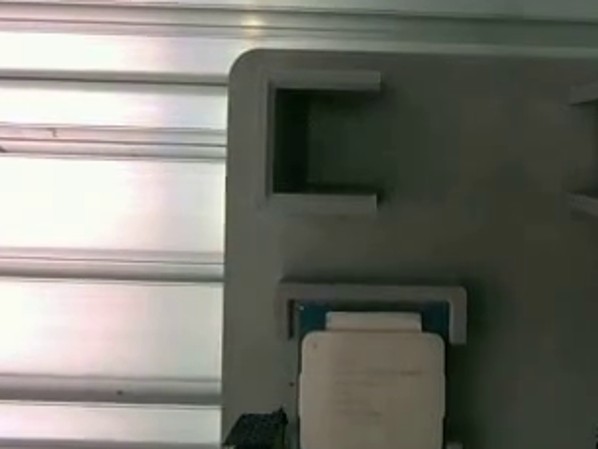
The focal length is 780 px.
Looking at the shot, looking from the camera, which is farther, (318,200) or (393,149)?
(393,149)

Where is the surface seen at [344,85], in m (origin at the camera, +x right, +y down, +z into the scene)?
(0.012, -0.037, 0.205)

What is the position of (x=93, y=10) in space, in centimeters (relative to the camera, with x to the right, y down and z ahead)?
(-6.6, -6.9, 25.3)

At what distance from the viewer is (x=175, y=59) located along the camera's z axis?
251 millimetres

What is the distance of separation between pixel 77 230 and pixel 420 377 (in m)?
0.119

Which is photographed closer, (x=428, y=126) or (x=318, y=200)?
(x=318, y=200)

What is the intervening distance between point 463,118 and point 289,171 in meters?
0.059

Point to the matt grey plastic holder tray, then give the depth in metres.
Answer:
(555, 304), 0.242 metres

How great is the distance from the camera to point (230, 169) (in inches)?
9.77

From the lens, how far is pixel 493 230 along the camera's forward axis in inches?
9.50

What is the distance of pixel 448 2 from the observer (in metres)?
0.240

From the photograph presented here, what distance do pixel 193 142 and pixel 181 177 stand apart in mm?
12

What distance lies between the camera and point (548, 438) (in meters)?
0.248

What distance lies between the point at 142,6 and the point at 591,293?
6.70 inches

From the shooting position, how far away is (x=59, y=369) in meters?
0.267

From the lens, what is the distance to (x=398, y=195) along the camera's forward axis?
24.3 cm

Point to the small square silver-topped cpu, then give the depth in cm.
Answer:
(367, 389), 23.5 cm

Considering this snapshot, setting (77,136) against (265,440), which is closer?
(265,440)

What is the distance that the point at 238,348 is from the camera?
25.4 centimetres
